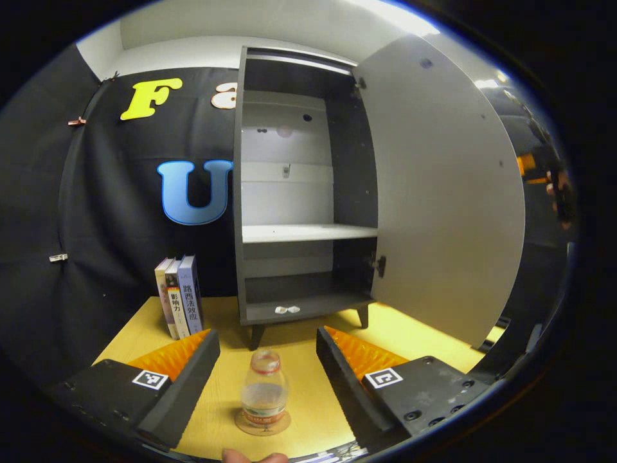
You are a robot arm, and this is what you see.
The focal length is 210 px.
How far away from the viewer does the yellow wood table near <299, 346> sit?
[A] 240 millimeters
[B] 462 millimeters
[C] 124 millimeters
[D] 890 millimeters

[B] 462 millimeters

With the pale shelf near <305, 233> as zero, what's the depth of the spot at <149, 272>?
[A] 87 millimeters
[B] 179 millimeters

[B] 179 millimeters

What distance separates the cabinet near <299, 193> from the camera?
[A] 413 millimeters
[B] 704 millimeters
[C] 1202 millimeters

[B] 704 millimeters

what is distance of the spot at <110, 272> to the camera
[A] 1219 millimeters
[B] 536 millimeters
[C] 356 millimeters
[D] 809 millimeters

[B] 536 millimeters

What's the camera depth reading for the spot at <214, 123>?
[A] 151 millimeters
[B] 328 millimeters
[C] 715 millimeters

[C] 715 millimeters

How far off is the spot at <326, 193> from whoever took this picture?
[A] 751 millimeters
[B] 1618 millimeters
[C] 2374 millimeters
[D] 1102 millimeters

[A] 751 millimeters

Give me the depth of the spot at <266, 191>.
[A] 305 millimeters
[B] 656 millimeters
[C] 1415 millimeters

[B] 656 millimeters

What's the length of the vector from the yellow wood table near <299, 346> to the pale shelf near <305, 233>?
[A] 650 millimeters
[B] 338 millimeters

[B] 338 millimeters

